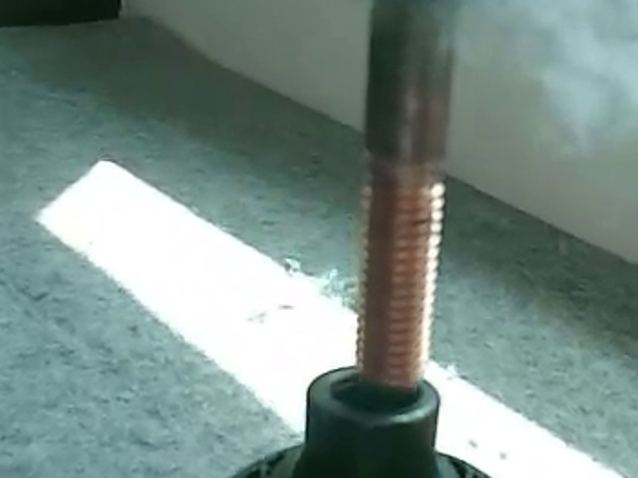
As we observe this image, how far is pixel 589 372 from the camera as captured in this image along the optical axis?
376mm

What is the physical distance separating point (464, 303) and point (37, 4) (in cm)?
50.0

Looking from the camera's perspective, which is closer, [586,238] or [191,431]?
[191,431]

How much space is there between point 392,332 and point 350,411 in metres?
0.01

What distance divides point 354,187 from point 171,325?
0.626 feet

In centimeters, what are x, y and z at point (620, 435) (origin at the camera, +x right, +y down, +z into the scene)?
(13.1, 8.5, 33.8)

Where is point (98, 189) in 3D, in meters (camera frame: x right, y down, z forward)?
(-0.121, -0.027, 0.476)

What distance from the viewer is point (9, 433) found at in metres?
0.30

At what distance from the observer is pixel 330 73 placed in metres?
0.62

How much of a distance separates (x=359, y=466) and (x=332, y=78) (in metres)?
0.54

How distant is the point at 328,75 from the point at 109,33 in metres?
0.21

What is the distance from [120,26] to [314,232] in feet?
1.22

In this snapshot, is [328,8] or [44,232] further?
[328,8]

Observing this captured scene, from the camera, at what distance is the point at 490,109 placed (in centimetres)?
53.0

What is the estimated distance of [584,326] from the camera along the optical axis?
1.354 ft

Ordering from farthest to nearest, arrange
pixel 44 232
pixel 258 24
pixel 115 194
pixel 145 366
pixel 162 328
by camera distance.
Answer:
pixel 258 24, pixel 115 194, pixel 44 232, pixel 162 328, pixel 145 366

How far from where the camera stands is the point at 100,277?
396 millimetres

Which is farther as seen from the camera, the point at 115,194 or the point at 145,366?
the point at 115,194

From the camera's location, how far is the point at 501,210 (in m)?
0.52

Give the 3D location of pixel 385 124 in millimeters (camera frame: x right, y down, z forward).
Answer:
(8, -13, 97)

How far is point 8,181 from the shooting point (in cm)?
46.9

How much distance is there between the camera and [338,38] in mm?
605

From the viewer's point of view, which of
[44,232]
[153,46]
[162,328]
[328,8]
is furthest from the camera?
[153,46]
